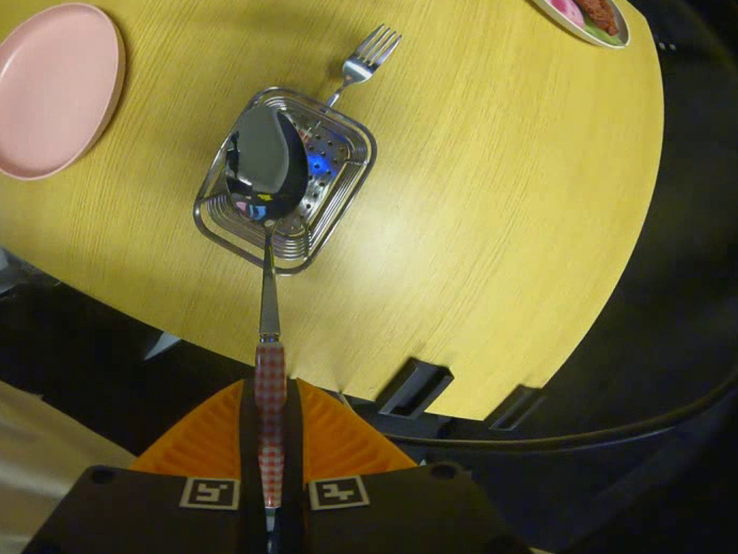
- How far apart, point to point, are the wooden table @ x=490, y=202 and the pink plate @ x=48, y=90 (millimeters)? Answer in JSON.
- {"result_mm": 430}
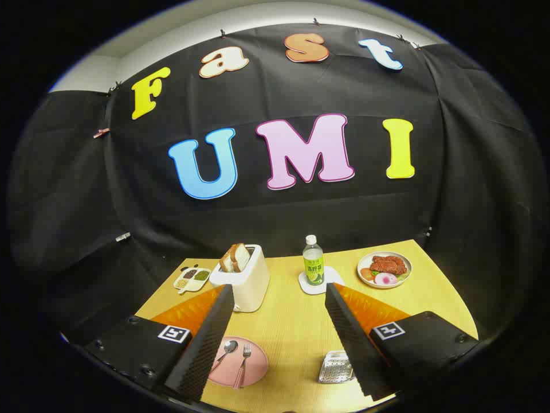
- How far apart, point to point, are the spot at x=383, y=272 and the spot at x=264, y=304 (millimeters)? Answer in JSON.
- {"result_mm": 411}
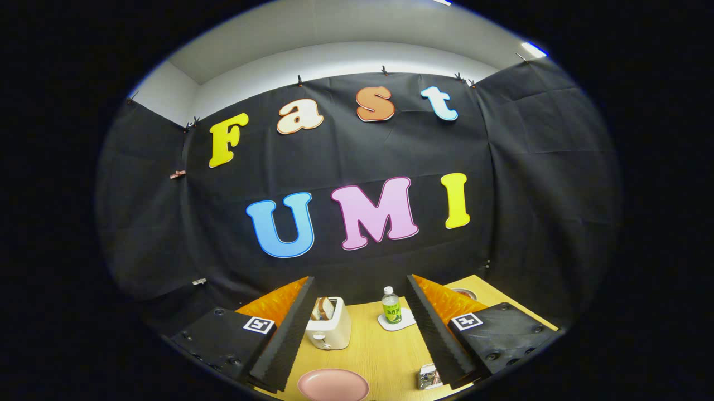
- How far apart, point to point, are the coaster @ x=405, y=321 and the toaster @ x=329, y=324 (millimeters)? Answer in JSON.
- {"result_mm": 303}
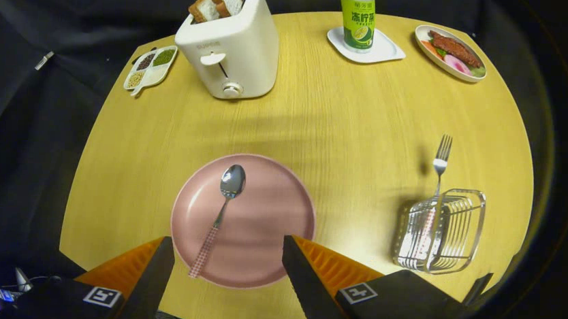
- How far apart, point to point, are the spoon @ x=218, y=216 and the spot at x=351, y=176 (millimeters)? Answer in JSON.
- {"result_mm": 195}
